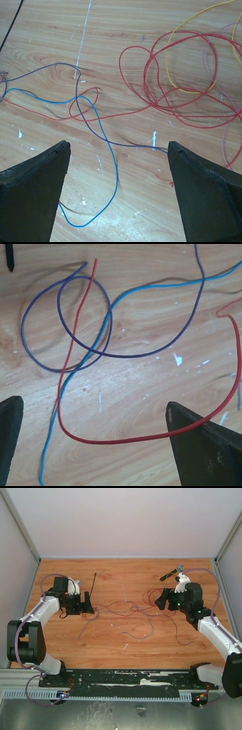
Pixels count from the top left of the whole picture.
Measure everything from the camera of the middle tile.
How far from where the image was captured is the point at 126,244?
0.195 metres

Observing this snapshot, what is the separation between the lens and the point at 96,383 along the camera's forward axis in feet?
0.735

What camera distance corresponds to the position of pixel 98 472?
0.265 meters

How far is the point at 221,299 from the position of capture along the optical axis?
268 millimetres

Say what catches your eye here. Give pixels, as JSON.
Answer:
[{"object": "blue wire", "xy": [51, 428]}, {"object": "red wire", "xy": [141, 438]}]

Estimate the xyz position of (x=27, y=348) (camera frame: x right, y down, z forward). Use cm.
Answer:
(-7.0, -1.3, 18.0)

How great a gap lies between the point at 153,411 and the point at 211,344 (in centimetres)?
9.7

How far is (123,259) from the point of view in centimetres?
19.8

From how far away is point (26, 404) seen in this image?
19.5cm

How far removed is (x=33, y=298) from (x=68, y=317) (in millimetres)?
30

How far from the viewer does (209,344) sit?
0.283 m

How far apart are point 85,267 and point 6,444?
133mm

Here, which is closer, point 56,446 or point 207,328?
point 56,446

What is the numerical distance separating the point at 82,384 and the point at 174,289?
0.390 feet

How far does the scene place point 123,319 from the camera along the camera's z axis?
0.217m

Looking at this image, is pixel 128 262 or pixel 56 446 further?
pixel 56 446

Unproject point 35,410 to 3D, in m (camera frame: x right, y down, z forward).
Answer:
(-0.071, 0.038, 0.202)

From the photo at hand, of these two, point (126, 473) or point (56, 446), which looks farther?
point (126, 473)
